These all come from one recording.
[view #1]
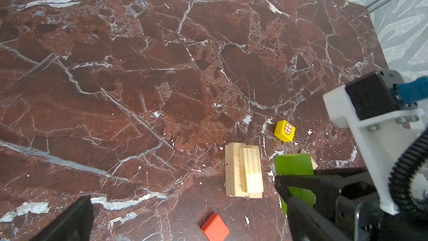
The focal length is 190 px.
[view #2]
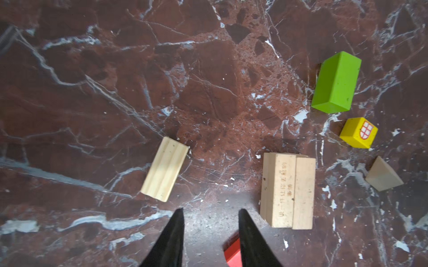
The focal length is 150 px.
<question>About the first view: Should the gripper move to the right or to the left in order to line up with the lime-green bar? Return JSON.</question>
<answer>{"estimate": "right"}</answer>
